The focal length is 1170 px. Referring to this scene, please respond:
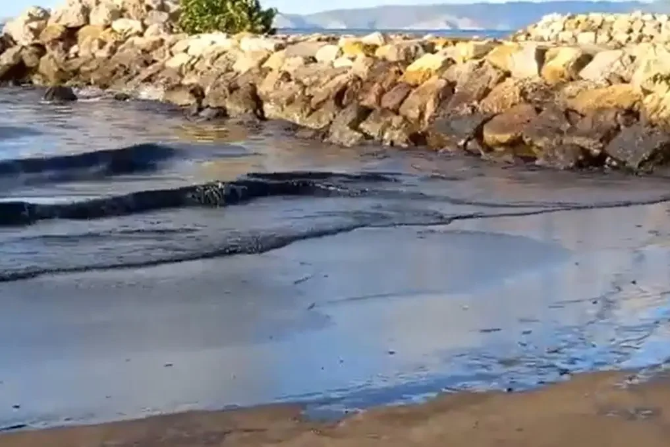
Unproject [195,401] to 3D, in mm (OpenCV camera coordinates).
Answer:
(-729, 927, 6117)

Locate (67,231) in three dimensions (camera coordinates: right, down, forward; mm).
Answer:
(-2754, 85, 12062)

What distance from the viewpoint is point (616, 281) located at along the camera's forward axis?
9.34 m

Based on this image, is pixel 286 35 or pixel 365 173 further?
pixel 286 35

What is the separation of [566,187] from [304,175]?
12.0 ft

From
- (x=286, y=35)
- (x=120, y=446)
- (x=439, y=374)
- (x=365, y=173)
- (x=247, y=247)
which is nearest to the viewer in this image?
(x=120, y=446)

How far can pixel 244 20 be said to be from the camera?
35.1 metres

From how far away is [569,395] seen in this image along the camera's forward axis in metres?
5.96

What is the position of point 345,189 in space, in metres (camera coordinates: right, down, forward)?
(0.14, -0.45, 15.55)

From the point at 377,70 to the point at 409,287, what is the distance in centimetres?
1497

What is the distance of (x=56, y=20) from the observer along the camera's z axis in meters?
38.9

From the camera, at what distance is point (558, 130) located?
18406 mm

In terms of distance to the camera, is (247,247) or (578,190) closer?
(247,247)

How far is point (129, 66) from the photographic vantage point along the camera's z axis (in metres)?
33.6

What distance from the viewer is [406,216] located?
13.3 m

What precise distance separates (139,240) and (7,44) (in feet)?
99.3

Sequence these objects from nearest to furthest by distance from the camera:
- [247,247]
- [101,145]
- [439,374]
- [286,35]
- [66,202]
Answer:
[439,374]
[247,247]
[66,202]
[101,145]
[286,35]

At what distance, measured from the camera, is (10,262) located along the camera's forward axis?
1036 cm

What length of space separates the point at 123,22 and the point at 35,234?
86.8 ft

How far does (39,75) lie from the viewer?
36781 mm

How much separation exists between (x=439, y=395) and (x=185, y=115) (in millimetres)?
21539

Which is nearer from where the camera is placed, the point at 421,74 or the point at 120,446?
the point at 120,446

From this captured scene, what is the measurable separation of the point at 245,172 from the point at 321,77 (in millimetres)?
7610
